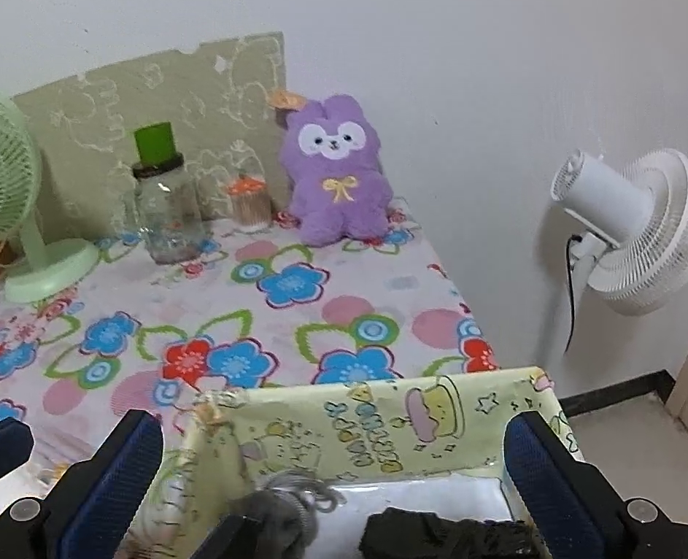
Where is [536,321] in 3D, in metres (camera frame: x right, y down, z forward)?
(0.417, 0.089, 0.909)

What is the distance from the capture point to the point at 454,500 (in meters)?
0.26

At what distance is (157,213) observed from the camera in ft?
1.78

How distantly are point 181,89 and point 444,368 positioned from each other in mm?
536

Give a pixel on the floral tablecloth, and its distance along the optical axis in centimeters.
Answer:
(263,332), 44.0 centimeters

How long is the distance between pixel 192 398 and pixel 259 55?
0.49 meters

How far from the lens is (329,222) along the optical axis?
57.2 centimetres

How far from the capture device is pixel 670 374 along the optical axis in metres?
1.09

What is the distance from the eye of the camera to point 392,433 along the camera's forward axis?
0.24 m

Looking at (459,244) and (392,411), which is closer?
(392,411)

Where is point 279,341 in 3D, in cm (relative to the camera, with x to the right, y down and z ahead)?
(-6.2, 6.0, 42.5)

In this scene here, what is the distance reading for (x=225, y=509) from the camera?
0.709 feet

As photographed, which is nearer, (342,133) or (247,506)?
(247,506)

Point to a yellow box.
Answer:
(395, 434)

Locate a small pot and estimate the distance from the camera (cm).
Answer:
[250,206], 62.2 cm

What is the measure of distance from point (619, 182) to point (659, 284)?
0.16 m

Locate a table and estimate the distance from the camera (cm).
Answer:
[307, 303], 47.9 cm

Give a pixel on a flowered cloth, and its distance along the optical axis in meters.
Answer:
(219, 347), 0.425 meters

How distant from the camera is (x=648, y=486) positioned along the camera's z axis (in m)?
0.90

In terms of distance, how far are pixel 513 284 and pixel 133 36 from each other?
807mm

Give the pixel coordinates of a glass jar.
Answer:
(168, 222)

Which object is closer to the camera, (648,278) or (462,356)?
(462,356)

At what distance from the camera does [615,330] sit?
978mm
